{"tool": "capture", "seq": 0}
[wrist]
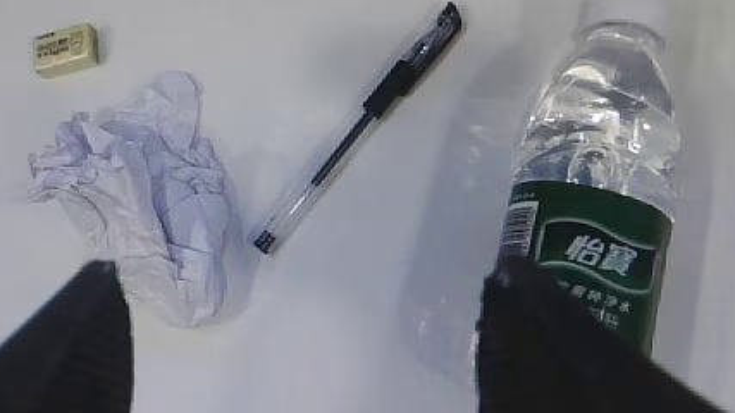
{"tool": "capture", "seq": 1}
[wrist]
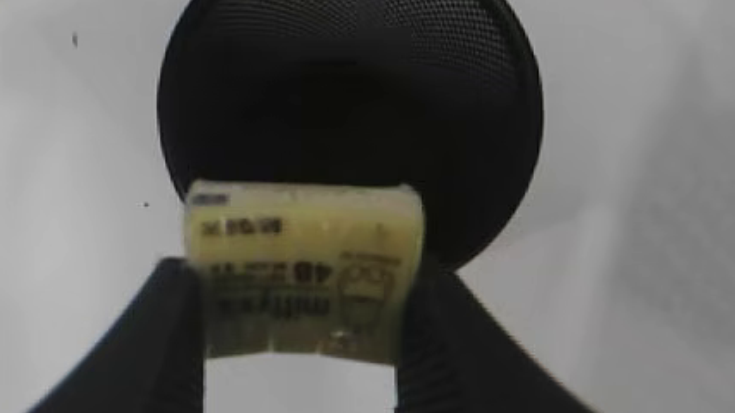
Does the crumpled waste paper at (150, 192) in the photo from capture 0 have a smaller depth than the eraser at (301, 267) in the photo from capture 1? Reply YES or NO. NO.
